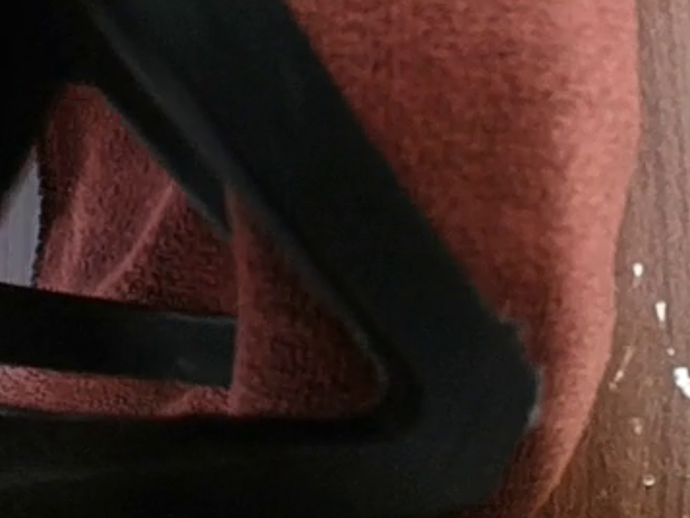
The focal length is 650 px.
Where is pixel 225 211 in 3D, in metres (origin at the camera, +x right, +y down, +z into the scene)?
(-0.017, -0.006, 0.089)

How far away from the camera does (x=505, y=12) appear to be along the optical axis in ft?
0.208

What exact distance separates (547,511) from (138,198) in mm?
108

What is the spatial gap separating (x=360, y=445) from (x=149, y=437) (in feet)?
0.063

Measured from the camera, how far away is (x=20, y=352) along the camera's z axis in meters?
0.082

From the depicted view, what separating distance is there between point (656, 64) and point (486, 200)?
0.055 metres

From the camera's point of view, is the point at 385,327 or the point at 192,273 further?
the point at 192,273

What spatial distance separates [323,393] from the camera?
7.3cm

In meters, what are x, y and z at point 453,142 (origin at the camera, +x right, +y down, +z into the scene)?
(0.011, -0.012, 0.066)

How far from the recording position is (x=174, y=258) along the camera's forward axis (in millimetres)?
132

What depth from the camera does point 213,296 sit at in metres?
0.128

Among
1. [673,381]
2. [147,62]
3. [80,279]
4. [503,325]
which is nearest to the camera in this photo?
[147,62]

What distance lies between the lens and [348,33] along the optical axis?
0.204ft

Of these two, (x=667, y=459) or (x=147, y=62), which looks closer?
(x=147, y=62)

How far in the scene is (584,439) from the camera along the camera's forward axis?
4.11 inches

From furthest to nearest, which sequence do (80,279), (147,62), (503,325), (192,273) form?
(80,279), (192,273), (503,325), (147,62)

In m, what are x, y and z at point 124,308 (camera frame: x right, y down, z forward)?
(-0.031, 0.007, 0.088)

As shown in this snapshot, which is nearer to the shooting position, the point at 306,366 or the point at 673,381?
the point at 306,366

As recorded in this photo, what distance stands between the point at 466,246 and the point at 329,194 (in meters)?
0.024

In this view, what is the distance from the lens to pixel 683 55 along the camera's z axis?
9.7cm

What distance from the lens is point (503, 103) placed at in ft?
0.219
